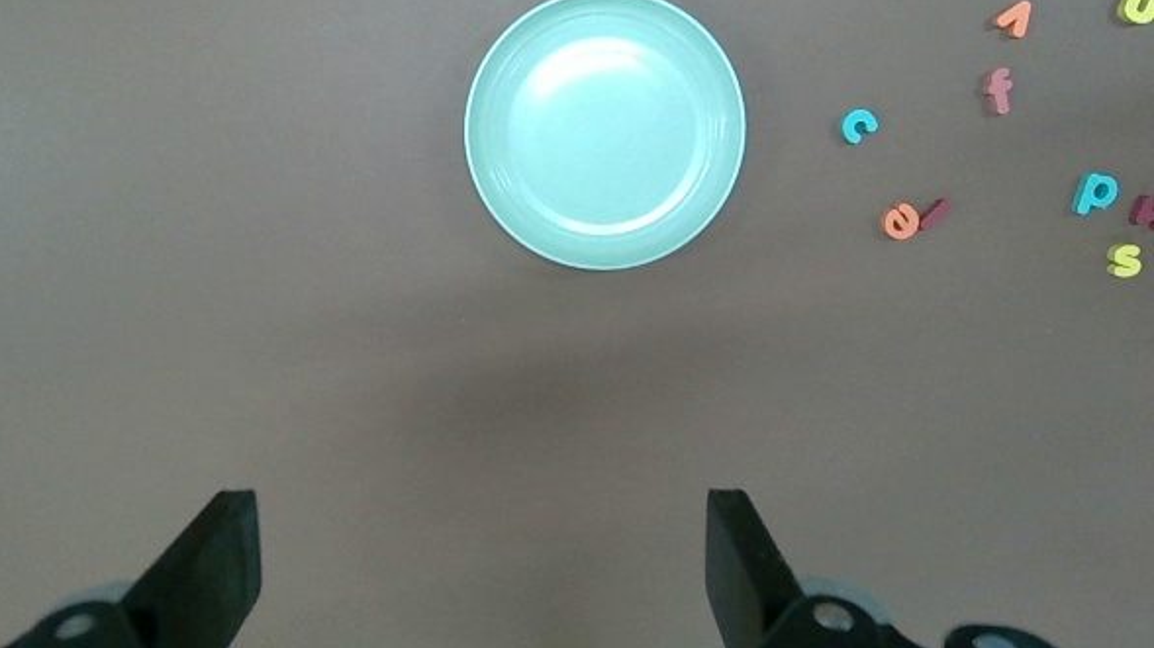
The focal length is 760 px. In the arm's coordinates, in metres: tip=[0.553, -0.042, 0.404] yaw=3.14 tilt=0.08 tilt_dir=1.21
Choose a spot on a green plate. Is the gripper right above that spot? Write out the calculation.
Green plate: at (606, 130)
Spot straight below the gripper: (534, 216)
Offset right in the image ~ 0.053 m
Offset up in the image ~ 0.061 m
Image right, in the arm's axes = (cos(yaw), sin(yaw)) = (cos(3.14), sin(3.14)) = (-1.000, 0.002)
Image up, in the arm's axes = (-sin(yaw), cos(yaw)) = (-0.002, -1.000)
Move = offset right * image right + offset up * image up = 0.053 * (-1.000, 0.002) + 0.061 * (-0.002, -1.000) = (-0.053, -0.061) m
Goal = tip + move = (0.553, -0.042) + (-0.053, -0.061) = (0.500, -0.103) m
Distance to move = sqrt((-0.053)**2 + (-0.061)**2) = 0.081 m
Lined up (within 0.02 m)? 0.081 >= 0.02, so no
